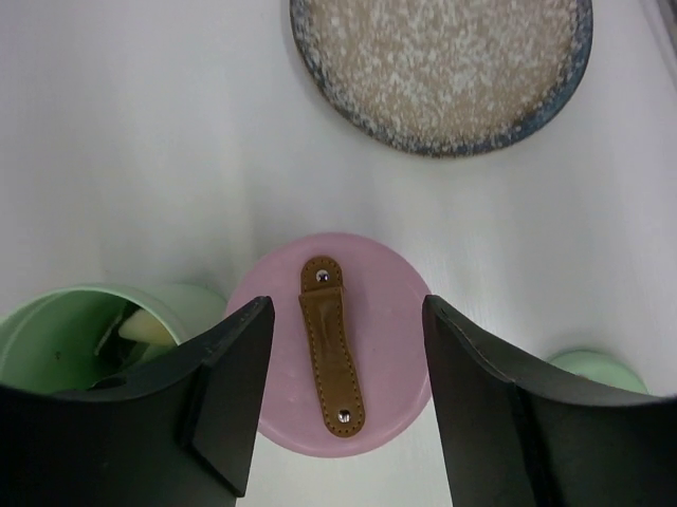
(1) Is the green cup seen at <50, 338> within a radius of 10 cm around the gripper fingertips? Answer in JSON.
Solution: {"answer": false}
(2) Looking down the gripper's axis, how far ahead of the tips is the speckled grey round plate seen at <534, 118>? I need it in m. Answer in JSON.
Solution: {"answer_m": 0.249}
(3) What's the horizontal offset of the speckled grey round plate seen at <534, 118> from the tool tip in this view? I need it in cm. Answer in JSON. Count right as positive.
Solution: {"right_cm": 16.7}
